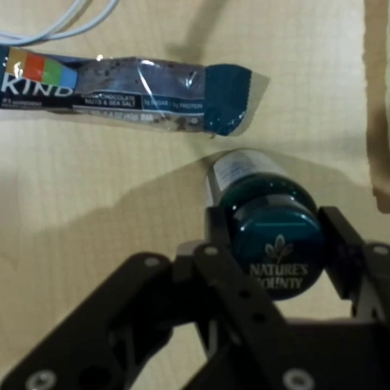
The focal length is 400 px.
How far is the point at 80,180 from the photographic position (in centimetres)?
25.8

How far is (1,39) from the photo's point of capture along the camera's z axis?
0.778ft

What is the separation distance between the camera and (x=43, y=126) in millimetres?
250

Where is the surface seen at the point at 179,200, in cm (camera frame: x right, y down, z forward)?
(-1.0, 0.4, 26.4)

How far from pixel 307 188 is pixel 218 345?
183mm

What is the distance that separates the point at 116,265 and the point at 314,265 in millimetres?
154

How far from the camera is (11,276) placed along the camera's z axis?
0.883 feet

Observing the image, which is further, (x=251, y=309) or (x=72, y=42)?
(x=72, y=42)

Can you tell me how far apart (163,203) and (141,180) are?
0.021 m

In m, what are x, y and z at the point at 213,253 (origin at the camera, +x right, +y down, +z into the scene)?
(0.006, 0.019, 0.124)

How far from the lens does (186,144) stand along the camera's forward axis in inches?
10.09

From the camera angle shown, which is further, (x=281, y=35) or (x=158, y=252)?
(x=158, y=252)

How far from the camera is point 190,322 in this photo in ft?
0.402

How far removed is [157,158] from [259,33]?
0.328 ft

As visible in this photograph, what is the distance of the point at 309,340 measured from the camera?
89mm

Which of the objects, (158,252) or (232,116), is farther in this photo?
(158,252)

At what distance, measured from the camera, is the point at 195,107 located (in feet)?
0.777
